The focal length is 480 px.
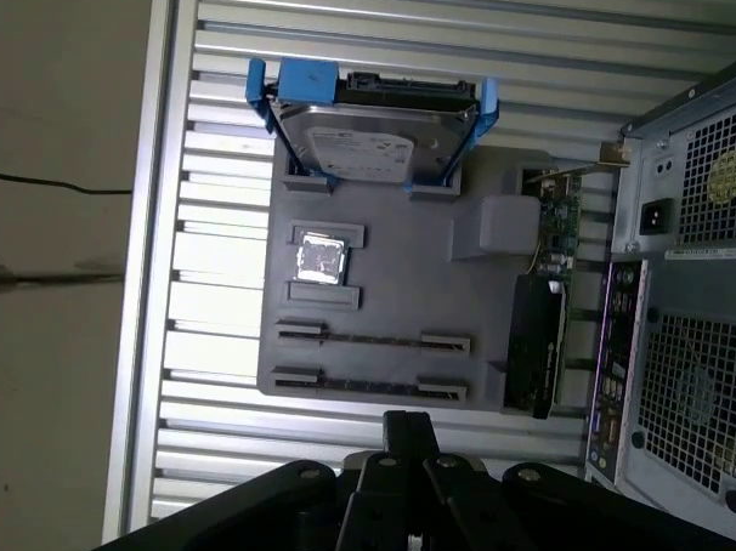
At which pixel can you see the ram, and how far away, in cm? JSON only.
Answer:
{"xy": [373, 340], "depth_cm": 37.1}

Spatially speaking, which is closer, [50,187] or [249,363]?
[249,363]

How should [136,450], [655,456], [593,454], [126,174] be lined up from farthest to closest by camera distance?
[126,174] > [136,450] > [593,454] > [655,456]

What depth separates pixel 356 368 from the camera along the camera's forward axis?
37.2cm

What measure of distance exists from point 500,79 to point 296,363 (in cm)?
27.4

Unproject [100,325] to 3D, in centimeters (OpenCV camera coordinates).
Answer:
(-67.0, 12.6, 119.9)

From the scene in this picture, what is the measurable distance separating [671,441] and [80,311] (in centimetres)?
128.7

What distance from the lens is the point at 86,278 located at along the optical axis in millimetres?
648

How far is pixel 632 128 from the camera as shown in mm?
355

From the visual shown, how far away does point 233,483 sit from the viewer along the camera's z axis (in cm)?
38.3

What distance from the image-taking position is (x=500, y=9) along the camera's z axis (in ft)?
1.233

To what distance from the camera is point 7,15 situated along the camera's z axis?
1.187m

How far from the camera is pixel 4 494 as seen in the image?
1.223 metres

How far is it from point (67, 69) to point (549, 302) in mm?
1349

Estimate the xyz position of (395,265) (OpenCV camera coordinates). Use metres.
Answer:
(0.021, -0.008, 0.371)

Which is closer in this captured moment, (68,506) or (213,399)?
(213,399)

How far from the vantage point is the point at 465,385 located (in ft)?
1.218

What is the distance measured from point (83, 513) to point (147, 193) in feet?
3.965
